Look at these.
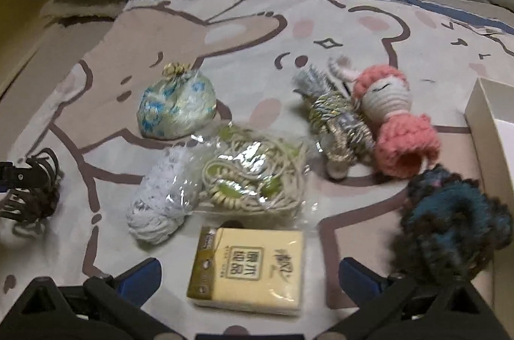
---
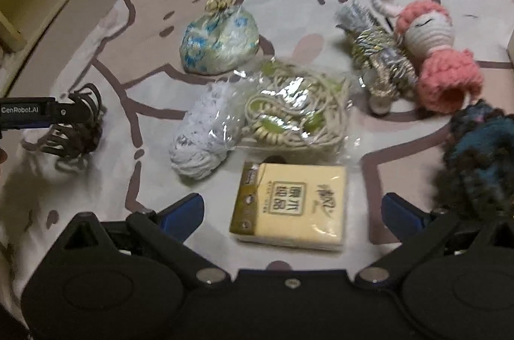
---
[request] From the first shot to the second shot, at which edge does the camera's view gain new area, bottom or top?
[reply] Bottom
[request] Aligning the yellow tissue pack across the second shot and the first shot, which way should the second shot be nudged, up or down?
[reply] Down
